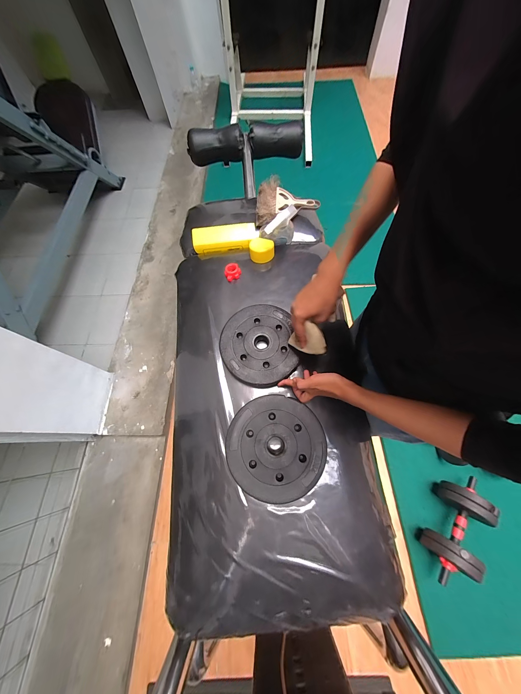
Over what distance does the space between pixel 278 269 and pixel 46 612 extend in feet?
4.612

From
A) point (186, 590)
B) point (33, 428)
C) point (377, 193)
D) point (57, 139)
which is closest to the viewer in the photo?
point (377, 193)

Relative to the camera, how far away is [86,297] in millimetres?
1686

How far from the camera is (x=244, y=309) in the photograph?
0.539 meters

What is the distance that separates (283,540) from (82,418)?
944mm

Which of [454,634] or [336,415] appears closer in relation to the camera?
[336,415]

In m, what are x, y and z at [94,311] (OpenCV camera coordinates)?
(-1.196, -0.256, 1.673)

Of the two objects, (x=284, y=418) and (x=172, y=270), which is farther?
(x=172, y=270)

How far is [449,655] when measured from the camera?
2.629ft

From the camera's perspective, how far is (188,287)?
24.31 inches

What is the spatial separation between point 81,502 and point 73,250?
1.829 meters

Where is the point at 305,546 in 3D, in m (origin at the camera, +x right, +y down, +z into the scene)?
(0.082, 0.368, 0.428)

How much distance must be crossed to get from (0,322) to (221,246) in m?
1.269

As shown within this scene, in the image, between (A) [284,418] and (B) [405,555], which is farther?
(B) [405,555]

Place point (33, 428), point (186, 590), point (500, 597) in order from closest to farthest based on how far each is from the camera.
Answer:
point (186, 590)
point (33, 428)
point (500, 597)

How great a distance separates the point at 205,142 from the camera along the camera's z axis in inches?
37.98

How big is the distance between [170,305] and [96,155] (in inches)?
63.73

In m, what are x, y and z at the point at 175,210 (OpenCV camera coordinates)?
(-0.585, -0.940, 1.596)

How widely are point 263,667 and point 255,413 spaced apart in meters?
0.616

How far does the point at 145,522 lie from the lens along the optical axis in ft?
3.147

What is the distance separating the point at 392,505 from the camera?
986mm

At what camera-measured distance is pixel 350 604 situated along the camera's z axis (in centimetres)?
42.8

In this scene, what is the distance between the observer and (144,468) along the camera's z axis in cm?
102.7
